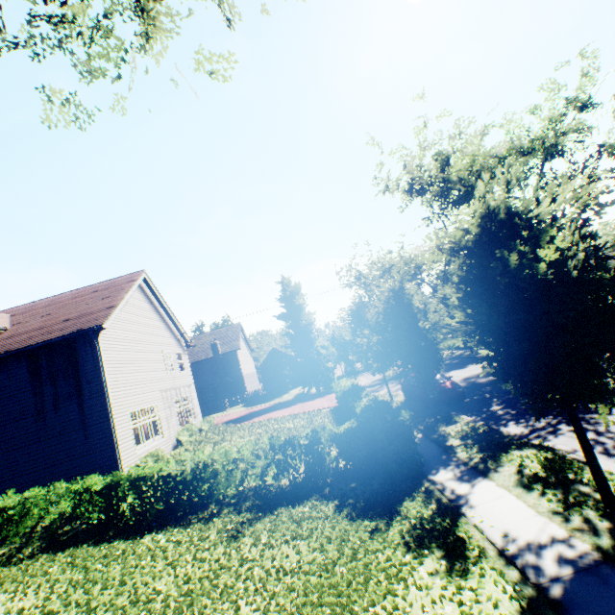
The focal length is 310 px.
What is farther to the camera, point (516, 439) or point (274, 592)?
point (516, 439)

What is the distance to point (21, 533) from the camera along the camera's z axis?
9.91 m

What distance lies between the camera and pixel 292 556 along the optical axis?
6.30 m

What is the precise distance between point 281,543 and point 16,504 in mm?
10124

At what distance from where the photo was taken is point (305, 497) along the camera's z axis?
8.78 m

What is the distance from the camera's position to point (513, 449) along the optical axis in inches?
334

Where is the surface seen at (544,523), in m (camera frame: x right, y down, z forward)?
(4.26, 3.88, 5.53)

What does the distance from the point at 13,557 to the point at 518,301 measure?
46.9 feet

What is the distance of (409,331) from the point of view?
13.4 meters

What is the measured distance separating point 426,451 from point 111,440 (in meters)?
13.1

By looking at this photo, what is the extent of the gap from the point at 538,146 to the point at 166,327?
34100 mm

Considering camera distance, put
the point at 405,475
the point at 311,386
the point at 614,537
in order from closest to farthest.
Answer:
the point at 614,537
the point at 405,475
the point at 311,386

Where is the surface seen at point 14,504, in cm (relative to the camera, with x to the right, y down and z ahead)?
(-954, 644, 1002)

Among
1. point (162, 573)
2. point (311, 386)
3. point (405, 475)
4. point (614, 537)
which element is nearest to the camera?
point (614, 537)

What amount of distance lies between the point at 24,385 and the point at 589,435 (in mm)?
21254

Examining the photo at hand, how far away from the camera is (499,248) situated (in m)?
5.87

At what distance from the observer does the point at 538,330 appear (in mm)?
5000

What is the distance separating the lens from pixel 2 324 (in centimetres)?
1664

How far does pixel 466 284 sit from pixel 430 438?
756cm

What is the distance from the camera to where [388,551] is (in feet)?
19.4

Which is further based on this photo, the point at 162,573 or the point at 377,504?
the point at 377,504

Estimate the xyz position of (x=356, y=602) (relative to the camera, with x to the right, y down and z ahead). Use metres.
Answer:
(0.77, 4.67, 4.88)

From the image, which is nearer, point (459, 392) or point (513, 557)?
point (513, 557)
